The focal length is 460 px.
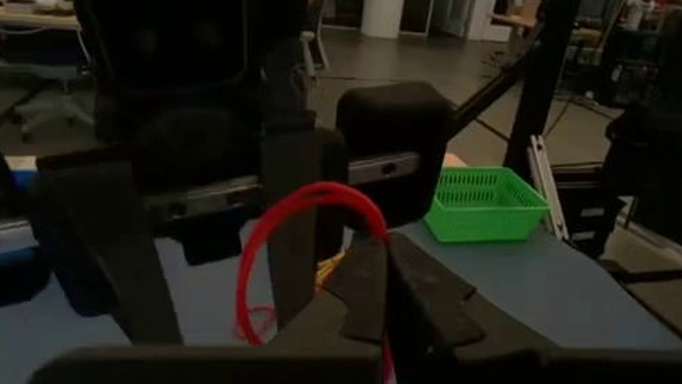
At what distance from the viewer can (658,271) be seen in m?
2.211

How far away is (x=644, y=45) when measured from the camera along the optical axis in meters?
3.791

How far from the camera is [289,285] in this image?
0.126 metres

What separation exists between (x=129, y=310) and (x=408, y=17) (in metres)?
5.432

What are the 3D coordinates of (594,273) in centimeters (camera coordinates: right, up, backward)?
(30.3, -9.8, -53.7)

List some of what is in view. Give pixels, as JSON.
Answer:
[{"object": "red rubber band", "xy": [310, 250]}]

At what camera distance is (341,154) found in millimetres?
149

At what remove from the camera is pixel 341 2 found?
500.5 cm

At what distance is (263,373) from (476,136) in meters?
3.533

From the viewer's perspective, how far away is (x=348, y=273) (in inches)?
3.22

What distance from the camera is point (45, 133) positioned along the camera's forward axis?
2.727 meters

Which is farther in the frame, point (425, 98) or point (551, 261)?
point (551, 261)

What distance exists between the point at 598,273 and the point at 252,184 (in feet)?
1.694

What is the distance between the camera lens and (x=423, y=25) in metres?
5.100

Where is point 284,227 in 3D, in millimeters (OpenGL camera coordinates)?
(-16, -10, -134)

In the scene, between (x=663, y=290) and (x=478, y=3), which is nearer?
(x=663, y=290)

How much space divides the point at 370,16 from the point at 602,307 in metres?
4.956

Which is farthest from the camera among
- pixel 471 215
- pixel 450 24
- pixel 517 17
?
pixel 450 24
